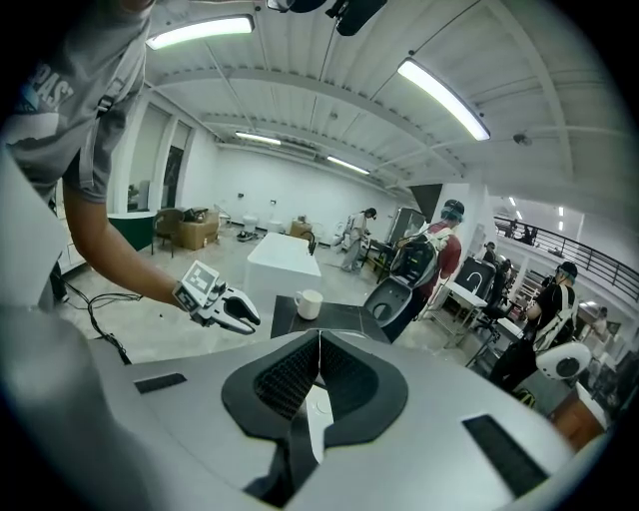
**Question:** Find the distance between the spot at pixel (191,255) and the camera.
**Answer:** Estimated at 197.8 cm.

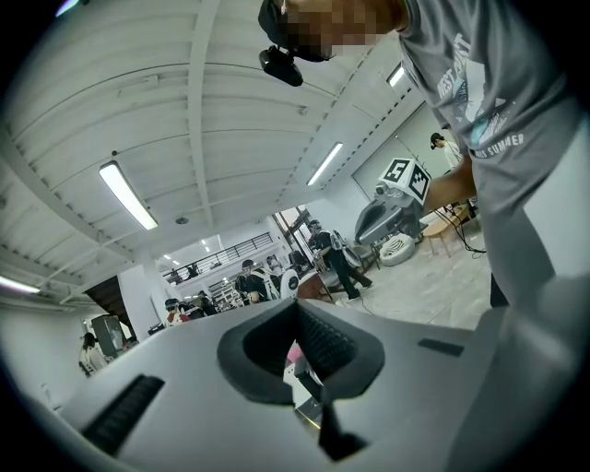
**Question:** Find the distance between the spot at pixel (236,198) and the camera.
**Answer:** Estimated at 235.2 cm.

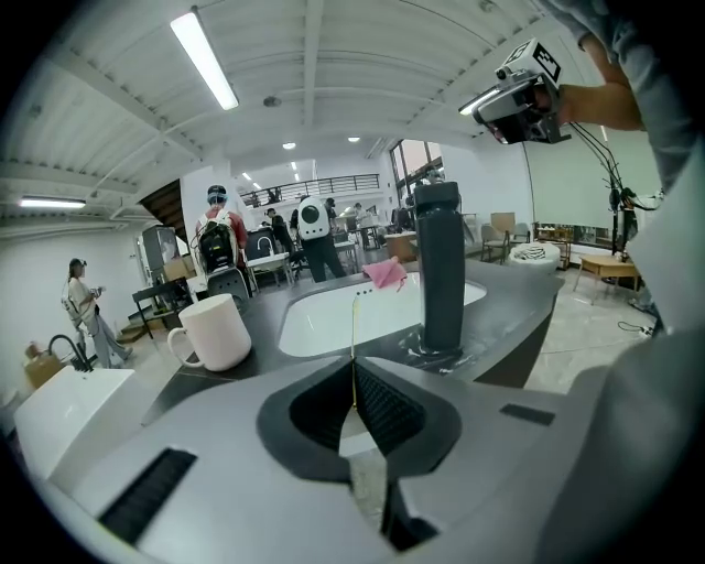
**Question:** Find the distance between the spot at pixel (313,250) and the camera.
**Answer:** Estimated at 184.6 cm.

